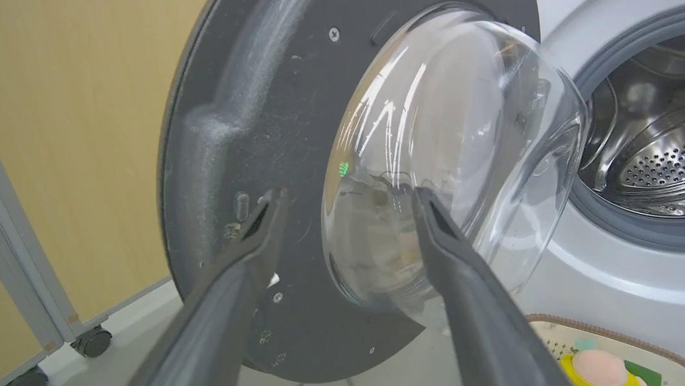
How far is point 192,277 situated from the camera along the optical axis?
0.18 m

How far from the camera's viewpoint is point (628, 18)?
354 millimetres

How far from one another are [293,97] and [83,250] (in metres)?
0.65

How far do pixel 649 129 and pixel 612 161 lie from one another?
0.338ft

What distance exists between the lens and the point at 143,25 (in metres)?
0.58

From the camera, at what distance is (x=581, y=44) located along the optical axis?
0.40m

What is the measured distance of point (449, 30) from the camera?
0.723 feet

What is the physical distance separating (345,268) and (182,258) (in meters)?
0.12

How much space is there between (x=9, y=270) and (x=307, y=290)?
607 mm

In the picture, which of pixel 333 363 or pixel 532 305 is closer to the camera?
pixel 333 363

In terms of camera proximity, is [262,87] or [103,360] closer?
[262,87]

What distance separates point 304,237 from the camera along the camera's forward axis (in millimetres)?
225

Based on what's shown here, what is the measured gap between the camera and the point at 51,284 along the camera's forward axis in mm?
581

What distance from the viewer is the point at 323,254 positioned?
9.51 inches

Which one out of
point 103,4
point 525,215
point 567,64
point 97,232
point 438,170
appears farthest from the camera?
point 97,232

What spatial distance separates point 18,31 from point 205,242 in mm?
555

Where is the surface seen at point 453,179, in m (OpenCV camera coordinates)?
(0.083, -0.010, 0.229)

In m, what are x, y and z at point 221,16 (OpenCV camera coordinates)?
(-0.065, -0.095, 0.165)

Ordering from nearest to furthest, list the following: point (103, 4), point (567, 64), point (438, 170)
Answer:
point (438, 170)
point (567, 64)
point (103, 4)

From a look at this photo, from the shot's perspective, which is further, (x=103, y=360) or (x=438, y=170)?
(x=103, y=360)

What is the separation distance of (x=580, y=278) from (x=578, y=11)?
16.42 inches

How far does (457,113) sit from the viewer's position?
0.22 m

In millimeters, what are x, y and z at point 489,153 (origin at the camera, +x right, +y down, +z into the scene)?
(116, -31, 240)
